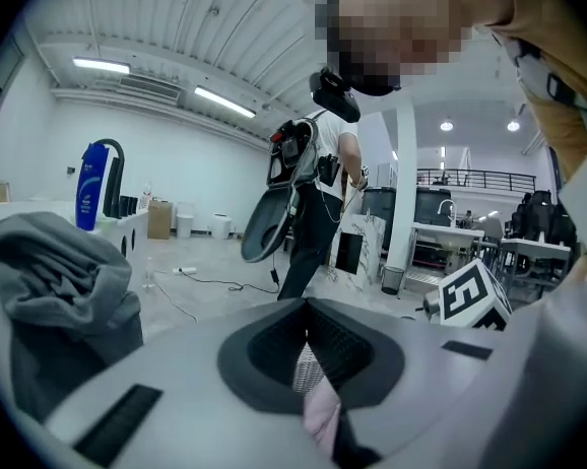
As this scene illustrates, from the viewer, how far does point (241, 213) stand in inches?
156.59

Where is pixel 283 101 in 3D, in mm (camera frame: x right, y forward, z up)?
(-218, 2320, 2532)

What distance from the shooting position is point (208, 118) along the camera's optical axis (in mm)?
2844

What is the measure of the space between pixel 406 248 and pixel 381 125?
3.282 m

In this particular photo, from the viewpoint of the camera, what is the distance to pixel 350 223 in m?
1.601

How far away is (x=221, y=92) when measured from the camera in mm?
2107

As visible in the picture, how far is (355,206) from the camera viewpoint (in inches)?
96.02

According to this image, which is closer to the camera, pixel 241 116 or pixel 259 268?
pixel 259 268

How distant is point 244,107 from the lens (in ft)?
7.189

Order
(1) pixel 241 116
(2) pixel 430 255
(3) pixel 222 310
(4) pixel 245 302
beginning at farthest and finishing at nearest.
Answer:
1. (1) pixel 241 116
2. (2) pixel 430 255
3. (4) pixel 245 302
4. (3) pixel 222 310

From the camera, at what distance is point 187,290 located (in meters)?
1.048

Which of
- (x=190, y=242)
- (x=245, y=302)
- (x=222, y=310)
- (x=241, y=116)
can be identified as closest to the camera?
(x=222, y=310)

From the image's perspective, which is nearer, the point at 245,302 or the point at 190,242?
the point at 245,302

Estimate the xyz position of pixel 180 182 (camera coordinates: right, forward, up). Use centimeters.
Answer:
(-250.6, 285.6, 111.1)

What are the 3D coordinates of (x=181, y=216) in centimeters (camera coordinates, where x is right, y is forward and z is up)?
(-217.4, 260.9, 31.7)

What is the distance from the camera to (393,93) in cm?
146.4

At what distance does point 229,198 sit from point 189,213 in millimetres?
1057

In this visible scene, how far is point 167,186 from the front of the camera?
8.816ft

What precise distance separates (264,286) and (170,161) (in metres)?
3.344

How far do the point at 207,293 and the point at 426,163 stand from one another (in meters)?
9.111

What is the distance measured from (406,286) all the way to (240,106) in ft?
12.746

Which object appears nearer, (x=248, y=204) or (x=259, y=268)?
(x=259, y=268)

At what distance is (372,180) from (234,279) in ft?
10.026
